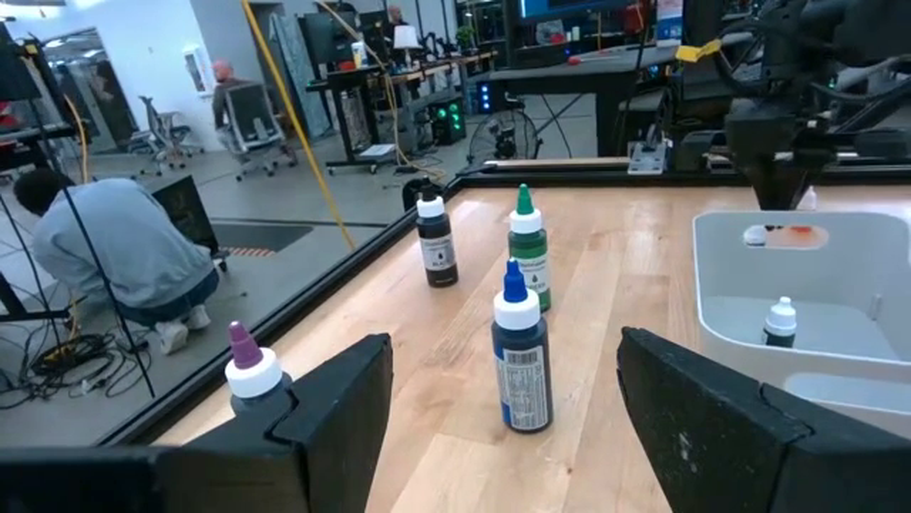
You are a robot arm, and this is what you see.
Operator: For the TCP to reach the purple-tipped bottle at (258,379), what translation is needed in the TCP frame?
Robot: left by 12.0 cm, down by 9.1 cm and forward by 11.7 cm
Operator: How far apart are the jaw tips and the blue bottle at (520,327)?
Robot: ~16.7 cm
